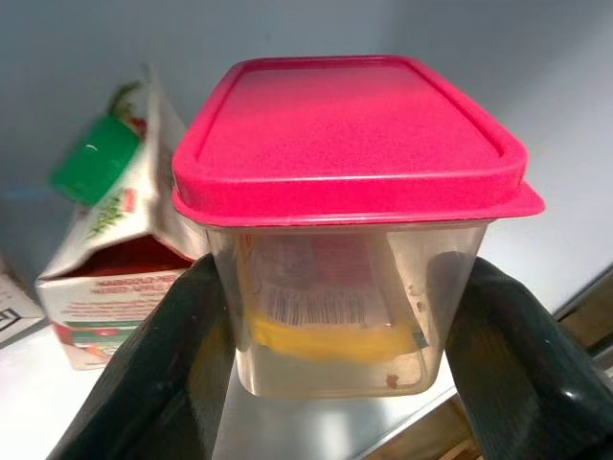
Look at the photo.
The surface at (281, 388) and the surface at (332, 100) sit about 7.4 cm from each other.
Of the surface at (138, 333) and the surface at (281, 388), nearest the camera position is the surface at (138, 333).
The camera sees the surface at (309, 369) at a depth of 9.8 cm.
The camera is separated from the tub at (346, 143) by 7.3 cm.
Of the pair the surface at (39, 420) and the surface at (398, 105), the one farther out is the surface at (39, 420).
